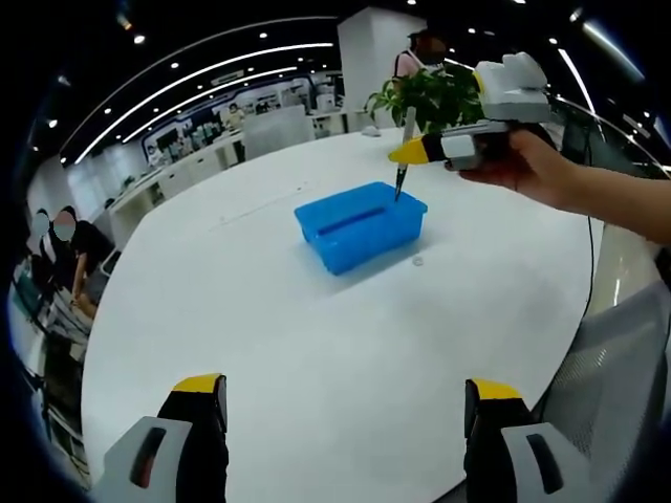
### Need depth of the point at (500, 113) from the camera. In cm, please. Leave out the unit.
12.5

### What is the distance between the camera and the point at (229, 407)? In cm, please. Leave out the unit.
17.8

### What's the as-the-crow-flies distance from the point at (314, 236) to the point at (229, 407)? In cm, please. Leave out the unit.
22.7

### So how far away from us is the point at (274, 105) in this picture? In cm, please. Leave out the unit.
310.9

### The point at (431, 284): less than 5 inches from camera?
no

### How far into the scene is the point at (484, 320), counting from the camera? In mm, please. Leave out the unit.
222

